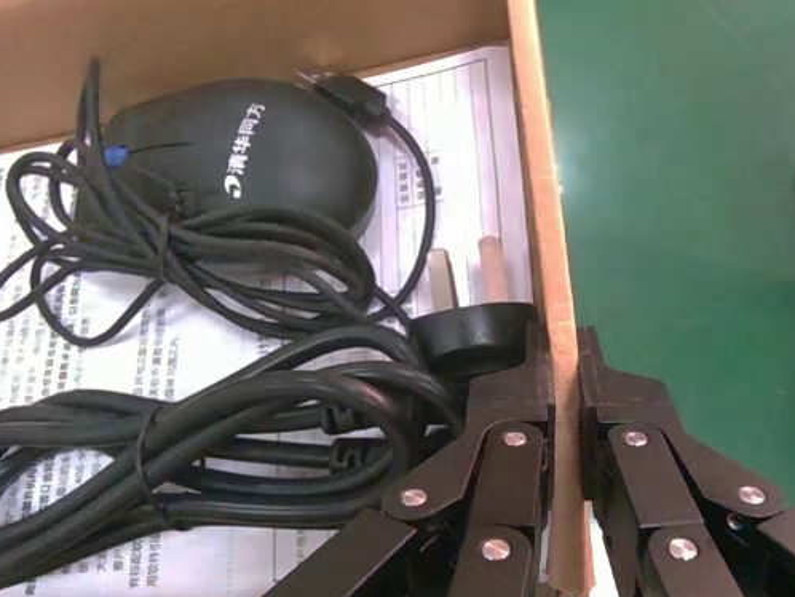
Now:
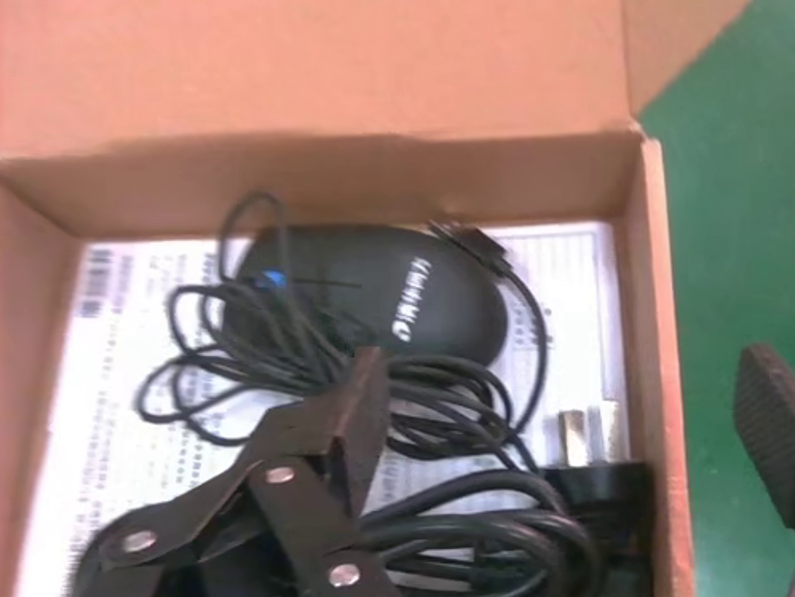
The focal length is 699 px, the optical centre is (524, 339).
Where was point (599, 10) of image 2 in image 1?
out of view
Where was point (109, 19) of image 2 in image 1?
out of view
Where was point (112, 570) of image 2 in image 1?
on the gripper
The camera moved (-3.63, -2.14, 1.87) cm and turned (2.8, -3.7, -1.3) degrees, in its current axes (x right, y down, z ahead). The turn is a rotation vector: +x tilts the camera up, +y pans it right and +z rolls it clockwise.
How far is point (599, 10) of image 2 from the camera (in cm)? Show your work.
In image 1: out of view, so can't triangulate
Depth ≈ 22.1 cm
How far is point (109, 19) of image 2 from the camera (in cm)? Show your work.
In image 1: out of view, so can't triangulate
Depth ≈ 23.2 cm
